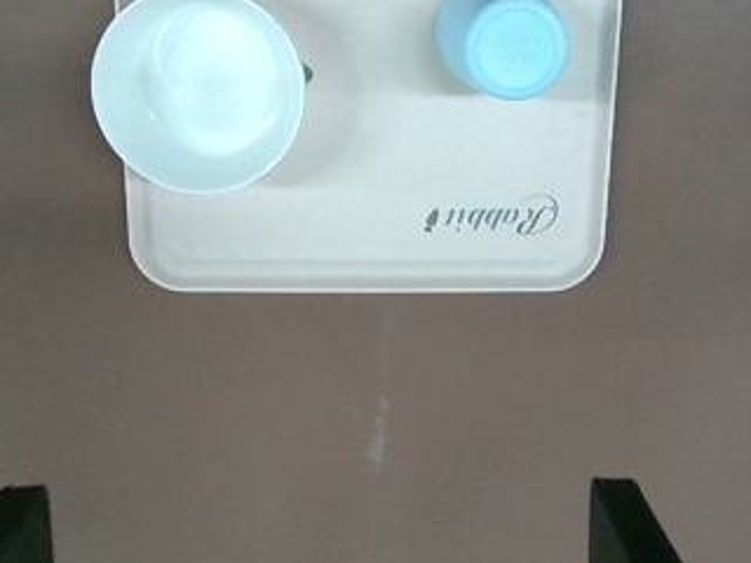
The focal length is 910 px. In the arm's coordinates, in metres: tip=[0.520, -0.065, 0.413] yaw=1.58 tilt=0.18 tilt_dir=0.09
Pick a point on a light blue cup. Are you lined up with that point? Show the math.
Light blue cup: pixel (503, 41)
Going straight down, the gripper lands at: (355, 76)
Offset right in the image ≈ 0.077 m
Offset up in the image ≈ 0.035 m
Image right, in the arm's axes = (cos(yaw), sin(yaw)) = (cos(1.58), sin(1.58)) = (-0.009, 1.000)
Image up, in the arm's axes = (-sin(yaw), cos(yaw)) = (-1.000, -0.009)
Move = offset right × image right + offset up × image up = 0.077 × (-0.009, 1.000) + 0.035 × (-1.000, -0.009) = (-0.036, 0.077) m
New position = tip + move = (0.520, -0.065) + (-0.036, 0.077) = (0.484, 0.012) m
Length of the move = √((-0.036)² + 0.077²) = 0.085 m
Lined up (within 0.02 m)? 0.085 ≥ 0.02, so no
